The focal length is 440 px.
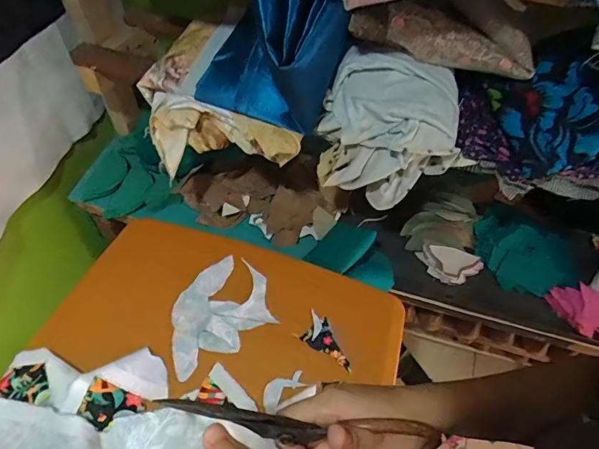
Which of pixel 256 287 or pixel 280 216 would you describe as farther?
pixel 280 216

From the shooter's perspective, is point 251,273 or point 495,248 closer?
point 251,273

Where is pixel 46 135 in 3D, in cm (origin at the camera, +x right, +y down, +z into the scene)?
(-49.0, -17.2, 84.9)

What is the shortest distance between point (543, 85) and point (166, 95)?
52.3cm

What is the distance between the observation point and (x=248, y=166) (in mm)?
897

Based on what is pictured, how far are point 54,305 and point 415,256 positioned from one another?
72.8 centimetres

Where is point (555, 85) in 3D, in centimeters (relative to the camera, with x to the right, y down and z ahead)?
(34.1, -18.5, 57.5)

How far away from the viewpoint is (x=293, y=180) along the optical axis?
2.956 ft

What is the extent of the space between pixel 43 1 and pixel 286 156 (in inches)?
20.41

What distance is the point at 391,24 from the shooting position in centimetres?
55.8

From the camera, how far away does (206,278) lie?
2.155ft

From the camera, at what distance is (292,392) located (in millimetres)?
562

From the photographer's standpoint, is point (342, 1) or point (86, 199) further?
point (86, 199)

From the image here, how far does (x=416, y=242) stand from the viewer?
0.81m

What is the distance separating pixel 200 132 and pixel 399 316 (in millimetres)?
405

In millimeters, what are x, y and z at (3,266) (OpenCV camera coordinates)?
(-536, 77, 796)

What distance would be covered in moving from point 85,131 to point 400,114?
0.71 metres

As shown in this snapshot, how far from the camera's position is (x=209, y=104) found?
0.61m

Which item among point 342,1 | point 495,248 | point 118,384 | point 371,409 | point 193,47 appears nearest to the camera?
point 371,409

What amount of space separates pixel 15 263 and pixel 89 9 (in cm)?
48.0

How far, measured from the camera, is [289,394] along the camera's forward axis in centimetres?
56.1

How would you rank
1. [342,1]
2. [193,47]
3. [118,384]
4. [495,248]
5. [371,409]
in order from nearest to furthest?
[371,409], [342,1], [118,384], [193,47], [495,248]

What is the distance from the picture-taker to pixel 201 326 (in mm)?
613
